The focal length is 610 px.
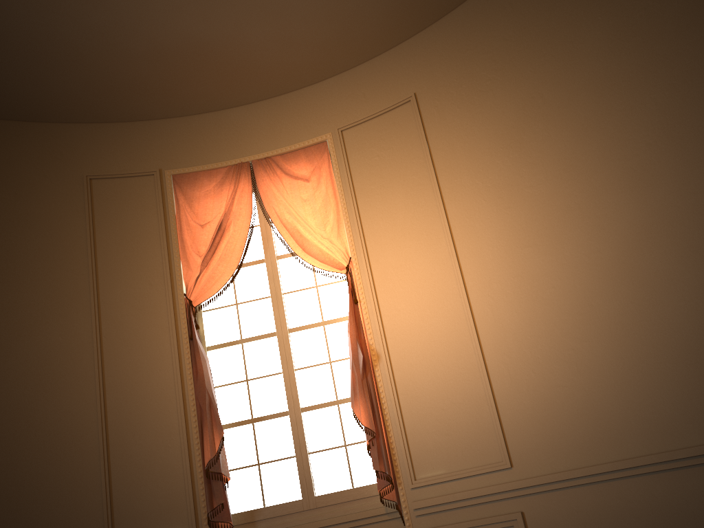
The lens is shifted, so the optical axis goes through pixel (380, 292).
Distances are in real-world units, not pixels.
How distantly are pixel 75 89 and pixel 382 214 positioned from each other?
8.15 feet

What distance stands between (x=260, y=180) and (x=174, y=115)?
967 mm

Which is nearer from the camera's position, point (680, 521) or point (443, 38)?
point (680, 521)

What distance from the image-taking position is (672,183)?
3357 millimetres

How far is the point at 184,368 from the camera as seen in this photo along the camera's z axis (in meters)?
4.45

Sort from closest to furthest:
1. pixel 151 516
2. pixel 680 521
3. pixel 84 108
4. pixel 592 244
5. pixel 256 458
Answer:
pixel 680 521
pixel 592 244
pixel 151 516
pixel 256 458
pixel 84 108

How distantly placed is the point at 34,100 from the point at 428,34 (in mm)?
3033

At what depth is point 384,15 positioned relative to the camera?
4503mm

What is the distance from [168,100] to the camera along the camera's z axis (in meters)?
4.91

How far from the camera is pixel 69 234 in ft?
15.1

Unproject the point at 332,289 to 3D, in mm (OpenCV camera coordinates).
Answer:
(-377, -19, 4817)

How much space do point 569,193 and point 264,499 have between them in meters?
2.98

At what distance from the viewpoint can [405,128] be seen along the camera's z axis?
4658 millimetres

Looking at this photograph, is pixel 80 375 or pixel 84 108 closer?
pixel 80 375

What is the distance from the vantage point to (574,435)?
3.65 m

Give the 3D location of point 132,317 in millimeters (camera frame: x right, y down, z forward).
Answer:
(-1834, 191, 4513)

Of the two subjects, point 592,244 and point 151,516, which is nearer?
point 592,244

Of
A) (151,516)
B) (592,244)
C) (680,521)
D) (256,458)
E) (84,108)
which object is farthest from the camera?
(84,108)

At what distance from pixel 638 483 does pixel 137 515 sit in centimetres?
317

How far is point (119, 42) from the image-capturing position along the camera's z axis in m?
4.24

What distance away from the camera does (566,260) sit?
380cm

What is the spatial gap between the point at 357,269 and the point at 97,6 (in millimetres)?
2427

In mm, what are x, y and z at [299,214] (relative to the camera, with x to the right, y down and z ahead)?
(-639, -617, 4821)
